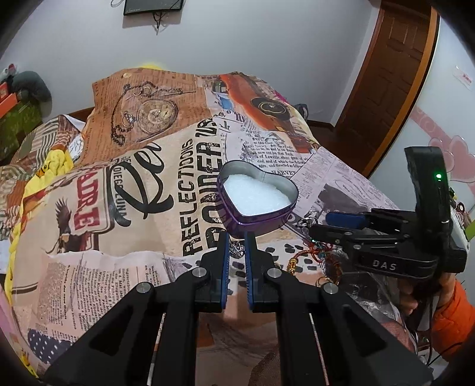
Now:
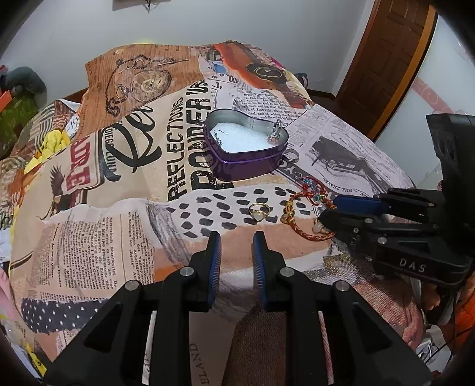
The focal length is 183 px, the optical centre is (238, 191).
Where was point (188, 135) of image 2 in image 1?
[200, 184]
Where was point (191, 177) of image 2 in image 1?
[206, 234]
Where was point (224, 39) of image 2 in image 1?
[230, 70]
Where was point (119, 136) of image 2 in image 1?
[128, 176]
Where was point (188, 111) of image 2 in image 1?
[199, 157]
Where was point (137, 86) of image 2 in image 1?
[144, 116]
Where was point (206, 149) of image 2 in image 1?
[219, 203]
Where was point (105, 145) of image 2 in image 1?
[114, 186]
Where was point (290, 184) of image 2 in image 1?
[298, 239]
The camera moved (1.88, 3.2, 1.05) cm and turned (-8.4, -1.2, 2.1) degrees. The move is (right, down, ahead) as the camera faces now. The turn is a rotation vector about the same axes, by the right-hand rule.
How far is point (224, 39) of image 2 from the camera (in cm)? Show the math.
In image 1: (230, 70)
Lens distortion: too large to triangulate
Estimated depth ≈ 105.4 cm
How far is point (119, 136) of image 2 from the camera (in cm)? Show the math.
In image 1: (128, 176)
Lens distortion: too large to triangulate
Estimated depth ≈ 21.8 cm
